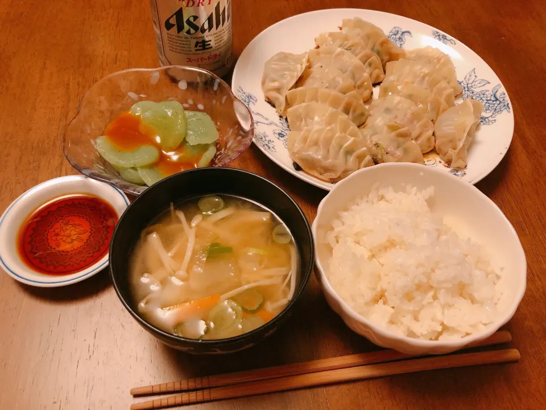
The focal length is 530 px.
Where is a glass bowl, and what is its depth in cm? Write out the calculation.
Location: (155, 90)
Edge pixels: (66, 129), (240, 102)
Span in pixels = √((240 - 66)² + (129 - 102)²) = 176 px
Actual span ≈ 13.3 cm
Distance from the camera = focal length · actual span / span in pixels = 530 · 13.3 / 176 = 40.1 cm
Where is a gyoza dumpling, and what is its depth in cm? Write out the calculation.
Location: (330, 101)
Edge pixels: (288, 91), (367, 111)
Span in pixels = √((367 - 288)² + (111 - 91)²) = 81 px
Actual span ≈ 6.9 cm
Distance from the camera = focal length · actual span / span in pixels = 530 · 6.9 / 81 = 45.1 cm
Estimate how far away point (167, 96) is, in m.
0.412
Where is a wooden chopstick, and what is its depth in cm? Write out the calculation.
Location: (296, 370)
Edge pixels: (131, 393), (509, 339)
Span in pixels = √((509 - 131)² + (393 - 339)²) = 382 px
Actual span ≈ 22.3 cm
Distance from the camera = focal length · actual span / span in pixels = 530 · 22.3 / 382 = 30.9 cm
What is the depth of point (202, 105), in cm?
41.4
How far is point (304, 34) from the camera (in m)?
0.509
